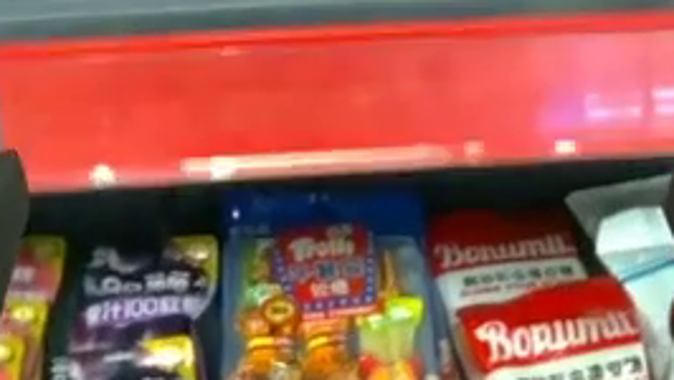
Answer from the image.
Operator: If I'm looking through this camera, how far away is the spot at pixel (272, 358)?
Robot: 57.7 centimeters
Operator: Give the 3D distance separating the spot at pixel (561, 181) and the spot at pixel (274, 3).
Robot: 54.7 centimeters
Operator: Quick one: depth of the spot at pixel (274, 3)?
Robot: 22.1 centimeters
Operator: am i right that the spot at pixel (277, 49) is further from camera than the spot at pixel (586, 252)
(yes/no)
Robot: no
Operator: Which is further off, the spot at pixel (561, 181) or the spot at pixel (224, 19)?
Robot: the spot at pixel (561, 181)
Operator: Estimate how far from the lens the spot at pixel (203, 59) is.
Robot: 22.0 centimeters
